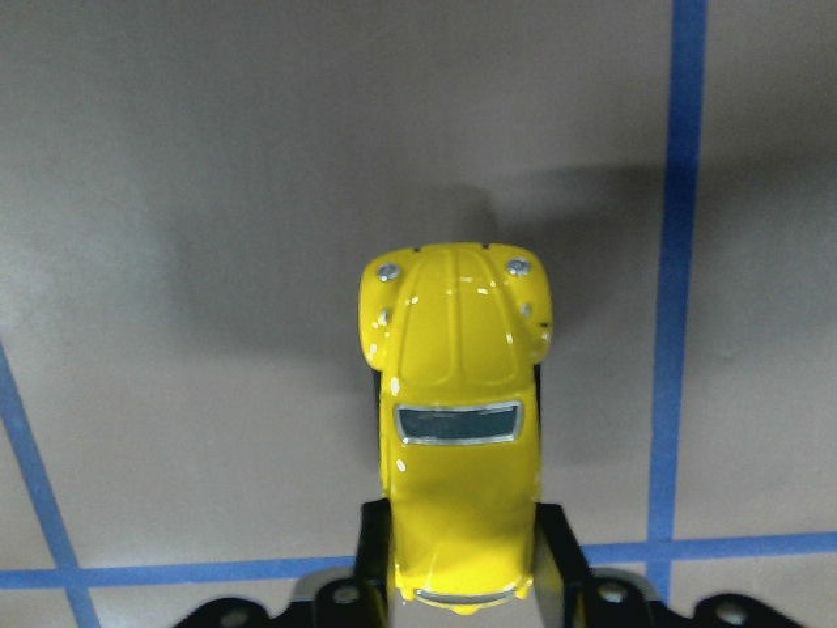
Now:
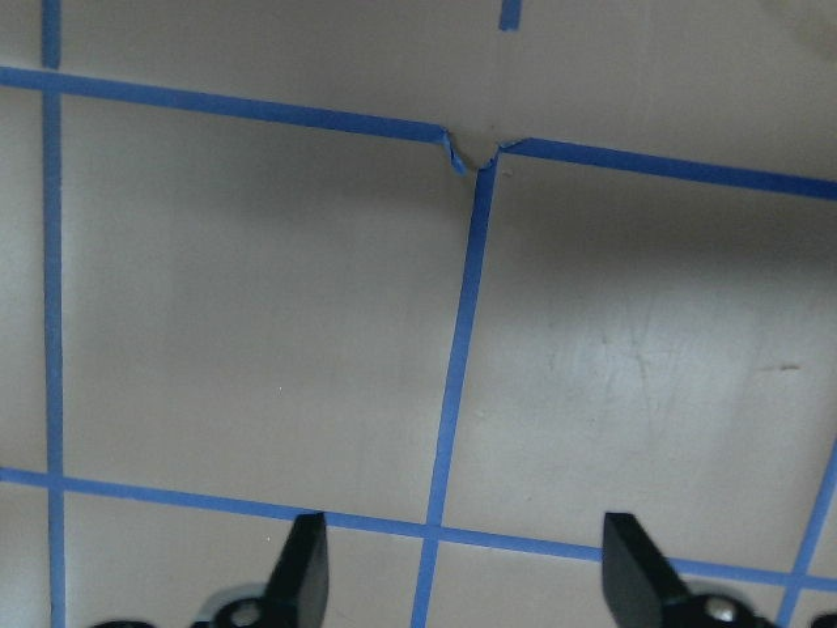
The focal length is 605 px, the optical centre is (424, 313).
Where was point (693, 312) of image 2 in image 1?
out of view
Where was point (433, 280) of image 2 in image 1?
[610, 134]
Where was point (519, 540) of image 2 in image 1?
[801, 539]
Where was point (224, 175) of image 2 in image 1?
[193, 20]
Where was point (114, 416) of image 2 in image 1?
[128, 470]
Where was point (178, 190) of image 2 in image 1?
[121, 68]
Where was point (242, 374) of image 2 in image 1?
[308, 368]
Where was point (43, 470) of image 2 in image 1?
[51, 564]
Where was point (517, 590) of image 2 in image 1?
[800, 610]
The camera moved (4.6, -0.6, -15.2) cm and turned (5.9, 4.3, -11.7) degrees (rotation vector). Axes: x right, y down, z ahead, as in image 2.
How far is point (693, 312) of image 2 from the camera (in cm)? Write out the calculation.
In image 1: out of view, so can't triangulate
Depth by eye ≈ 35.2 cm
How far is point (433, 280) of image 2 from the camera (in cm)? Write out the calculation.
In image 1: (610, 134)
Lens distortion: small
With the camera's turn undone = (610, 134) rotated by (-5.9, -4.3, 11.7) degrees = (583, 237)
Disparity in x = 583 - 433 = 150 px
Pixels from centre = 583 - 424 = 159 px
Depth = (focal length * move right - pixels from centre * move ahead) / disparity = (605 * 4.6 - 159 * (-15.2)) / 150 = (2783 - (-2416.8)) / 150 = 5199.8 / 150 = 34.7 cm
